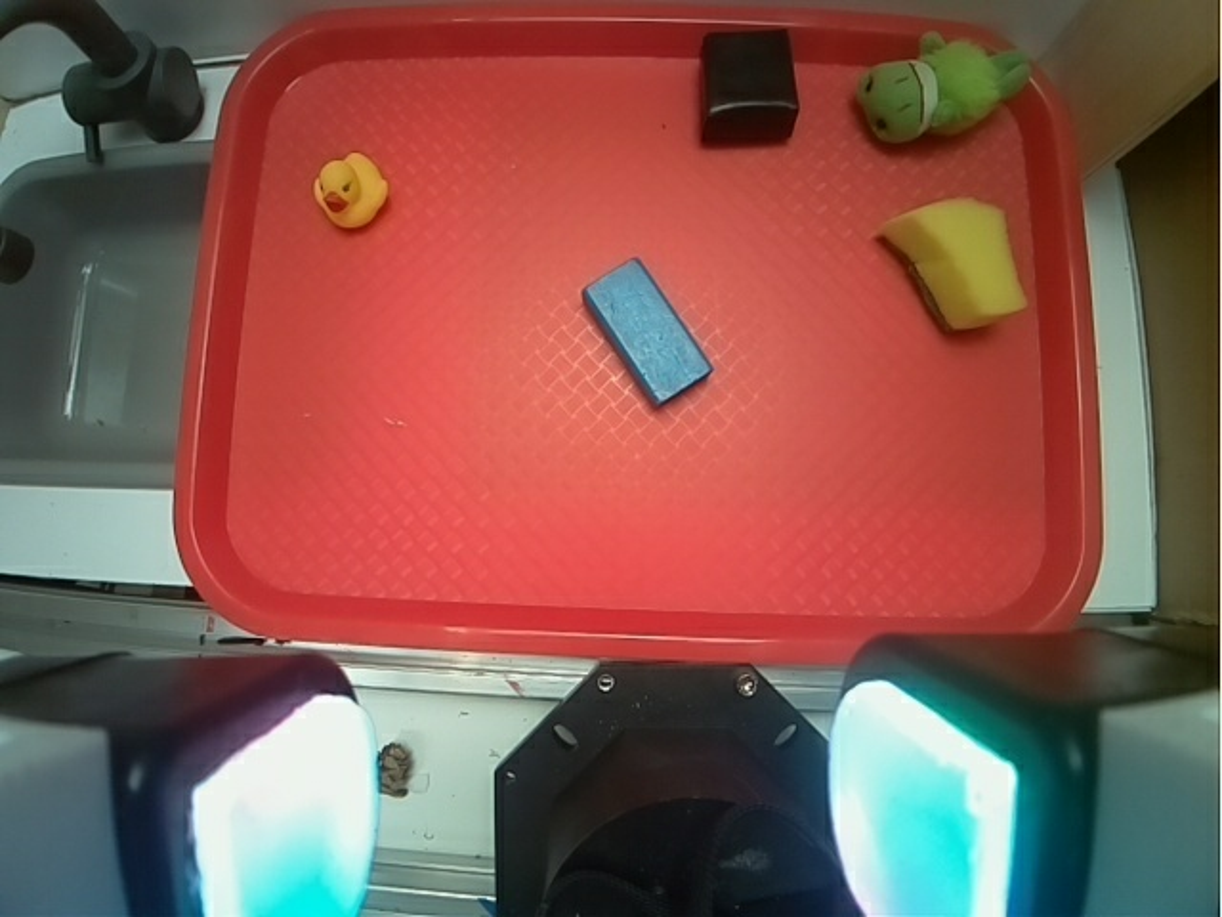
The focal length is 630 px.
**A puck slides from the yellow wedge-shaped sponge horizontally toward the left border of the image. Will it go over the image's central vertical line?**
Yes

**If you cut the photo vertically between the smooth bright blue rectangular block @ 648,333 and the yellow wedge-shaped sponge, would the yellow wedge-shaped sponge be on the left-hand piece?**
No

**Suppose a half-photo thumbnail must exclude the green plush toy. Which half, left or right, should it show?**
Left

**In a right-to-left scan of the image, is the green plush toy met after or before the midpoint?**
Before

